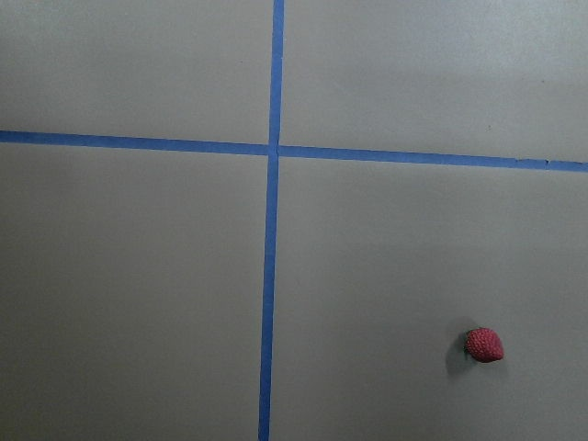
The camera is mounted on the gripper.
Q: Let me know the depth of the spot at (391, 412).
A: I'd estimate 397 mm.
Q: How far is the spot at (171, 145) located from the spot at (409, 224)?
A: ~228 mm
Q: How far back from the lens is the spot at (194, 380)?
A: The spot at (194, 380) sits about 380 mm away.
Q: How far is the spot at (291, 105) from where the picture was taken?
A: It's about 388 mm away.
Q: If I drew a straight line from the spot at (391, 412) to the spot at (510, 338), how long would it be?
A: About 134 mm apart.
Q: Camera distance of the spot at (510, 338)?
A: 408 mm from the camera.
